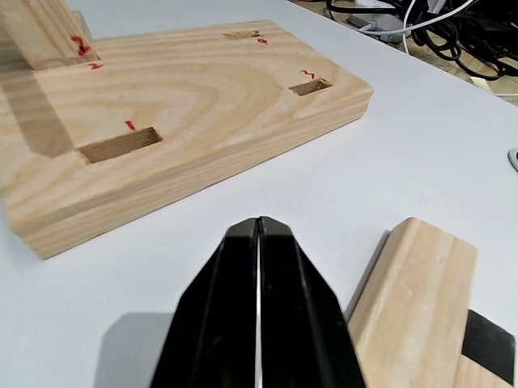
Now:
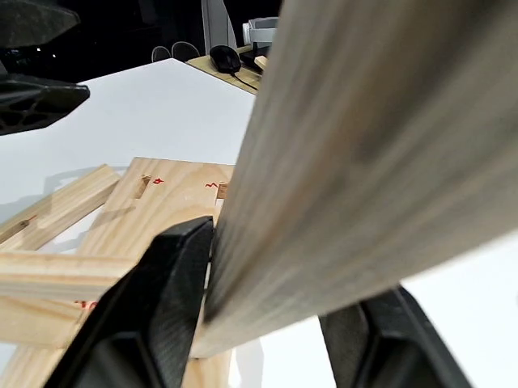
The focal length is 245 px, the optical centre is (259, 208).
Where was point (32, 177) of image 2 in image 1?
out of view
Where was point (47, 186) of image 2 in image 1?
out of view
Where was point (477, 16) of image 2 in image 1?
out of view
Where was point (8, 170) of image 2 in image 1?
out of view
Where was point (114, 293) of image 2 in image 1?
on the gripper
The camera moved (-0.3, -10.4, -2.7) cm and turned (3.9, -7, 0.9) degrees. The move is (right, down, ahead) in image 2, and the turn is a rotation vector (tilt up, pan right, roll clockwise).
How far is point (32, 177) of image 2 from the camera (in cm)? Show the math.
Same point in image 1: out of view, so can't triangulate
Depth by eye ≈ 26.9 cm
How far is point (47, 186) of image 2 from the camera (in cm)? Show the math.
Same point in image 1: out of view, so can't triangulate
Depth by eye ≈ 26.3 cm
